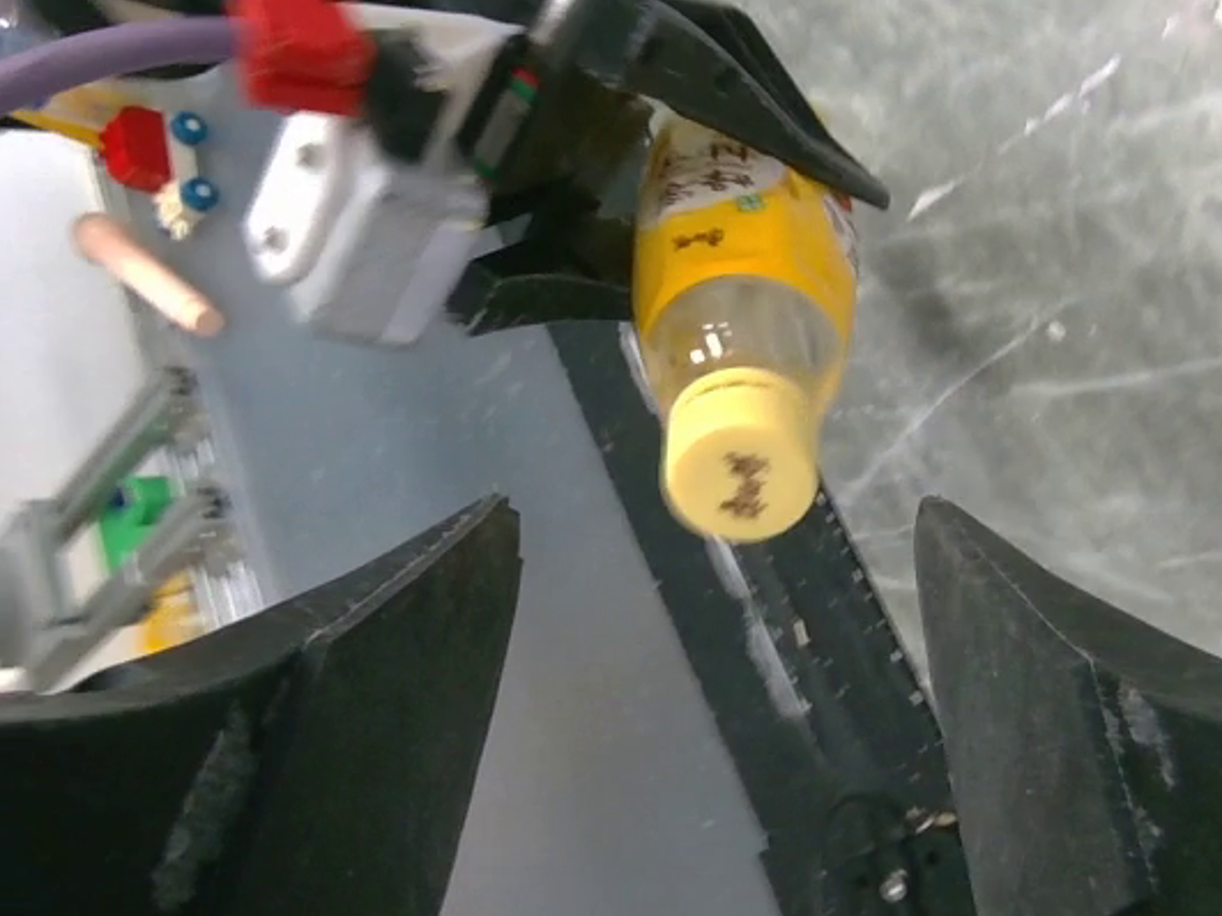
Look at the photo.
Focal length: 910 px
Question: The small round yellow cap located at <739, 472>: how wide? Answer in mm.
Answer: approx. 29 millimetres

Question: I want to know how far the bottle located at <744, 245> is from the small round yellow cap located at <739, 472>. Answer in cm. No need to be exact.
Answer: approx. 7 centimetres

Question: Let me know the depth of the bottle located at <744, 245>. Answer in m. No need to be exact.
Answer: approx. 0.22 metres

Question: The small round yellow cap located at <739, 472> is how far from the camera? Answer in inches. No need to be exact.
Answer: approx. 7 inches

